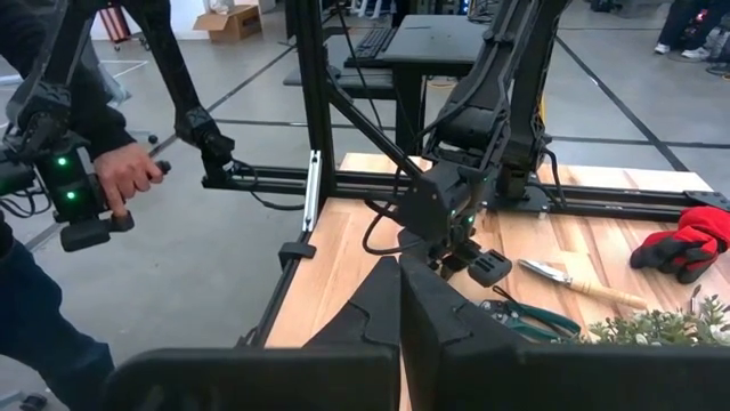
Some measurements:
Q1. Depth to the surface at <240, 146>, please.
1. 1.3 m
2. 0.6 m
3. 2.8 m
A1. 3

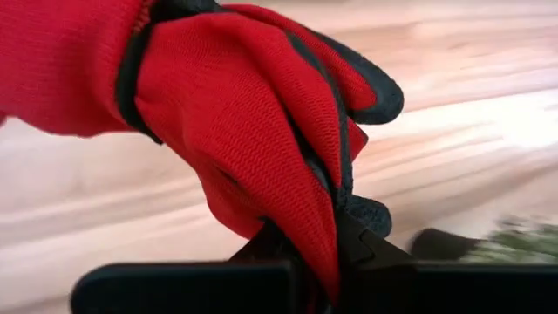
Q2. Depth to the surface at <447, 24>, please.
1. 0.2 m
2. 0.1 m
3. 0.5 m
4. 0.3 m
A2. 4

